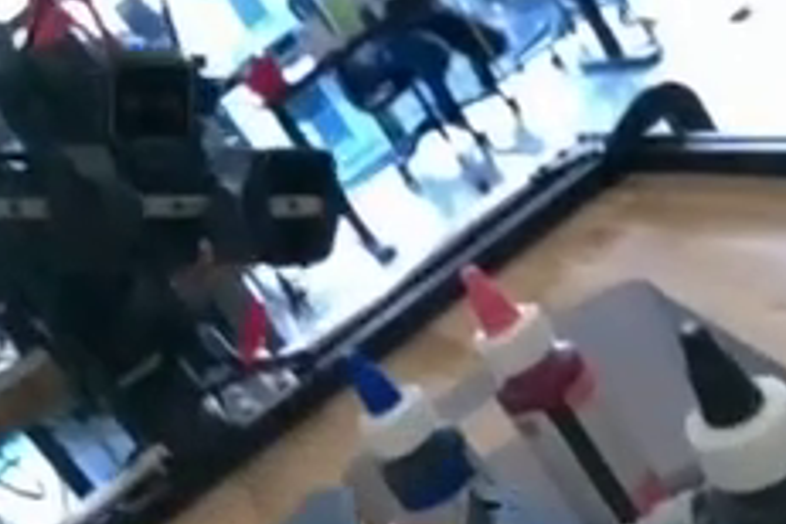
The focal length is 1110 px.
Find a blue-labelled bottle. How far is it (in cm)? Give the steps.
Location: (420, 454)
Opposite edges: (381, 476), (462, 433)
Span in pixels = sqrt((462 - 381)^2 + (476 - 433)^2) = 92 px
True span ≈ 3.4 cm
Distance from the camera = focal length * true span / span in pixels = 1110 * 3.4 / 92 = 41.0 cm
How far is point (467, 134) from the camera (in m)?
4.081
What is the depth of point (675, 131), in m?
0.779
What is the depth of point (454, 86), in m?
4.038
